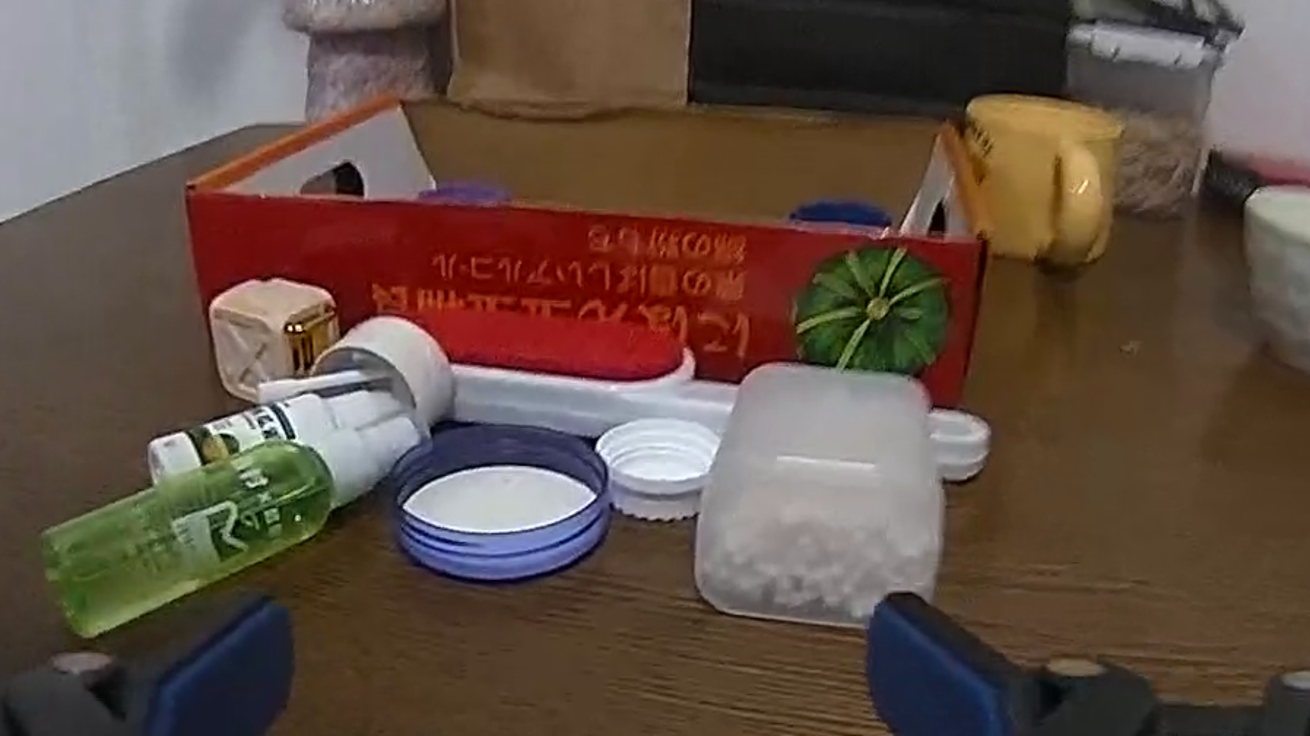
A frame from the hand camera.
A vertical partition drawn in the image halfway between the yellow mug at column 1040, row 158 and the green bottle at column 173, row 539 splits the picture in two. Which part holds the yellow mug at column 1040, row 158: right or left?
right
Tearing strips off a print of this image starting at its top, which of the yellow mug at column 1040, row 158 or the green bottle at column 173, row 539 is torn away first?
the yellow mug
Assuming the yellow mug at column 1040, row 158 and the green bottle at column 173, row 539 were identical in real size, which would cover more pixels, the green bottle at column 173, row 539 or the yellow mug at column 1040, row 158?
the green bottle
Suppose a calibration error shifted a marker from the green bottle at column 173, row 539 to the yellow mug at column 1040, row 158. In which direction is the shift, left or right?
right
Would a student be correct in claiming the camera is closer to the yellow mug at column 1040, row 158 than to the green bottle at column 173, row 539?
no
